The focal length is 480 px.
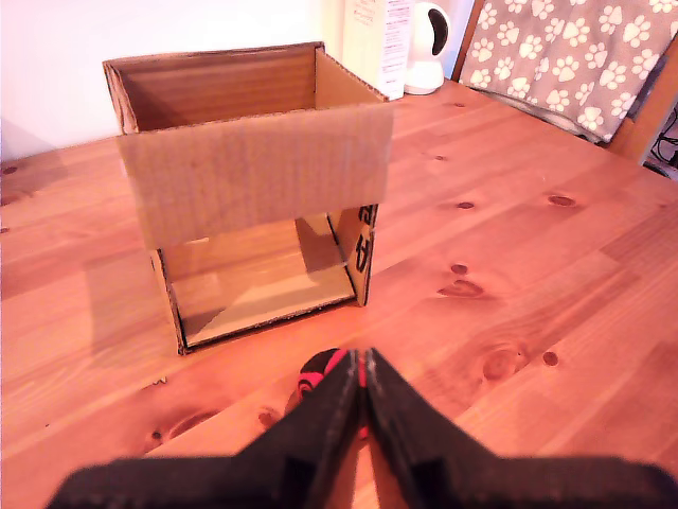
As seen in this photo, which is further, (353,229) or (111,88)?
(353,229)

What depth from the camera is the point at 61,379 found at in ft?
1.091

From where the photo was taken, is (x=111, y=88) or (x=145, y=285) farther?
(x=145, y=285)

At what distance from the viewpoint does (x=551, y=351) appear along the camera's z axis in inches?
14.61

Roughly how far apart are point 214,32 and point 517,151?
41.5 centimetres

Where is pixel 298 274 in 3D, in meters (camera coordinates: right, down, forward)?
(-0.037, 0.013, 0.403)

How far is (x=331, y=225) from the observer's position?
1.402ft

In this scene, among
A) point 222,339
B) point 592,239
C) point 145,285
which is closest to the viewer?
point 222,339

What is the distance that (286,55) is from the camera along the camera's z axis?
1.149ft

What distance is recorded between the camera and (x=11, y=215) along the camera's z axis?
1.533 ft

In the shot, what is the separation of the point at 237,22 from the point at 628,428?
60.6cm

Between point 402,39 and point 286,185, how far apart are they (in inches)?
18.82

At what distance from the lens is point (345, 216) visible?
0.385 meters

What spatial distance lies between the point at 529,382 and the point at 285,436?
0.308 metres

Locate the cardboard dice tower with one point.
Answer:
(253,175)

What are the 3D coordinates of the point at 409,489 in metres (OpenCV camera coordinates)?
(0.010, 0.034, 0.071)

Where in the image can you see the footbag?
(317,375)

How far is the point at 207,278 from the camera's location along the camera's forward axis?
0.389 meters

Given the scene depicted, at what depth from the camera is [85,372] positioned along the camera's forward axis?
0.337m
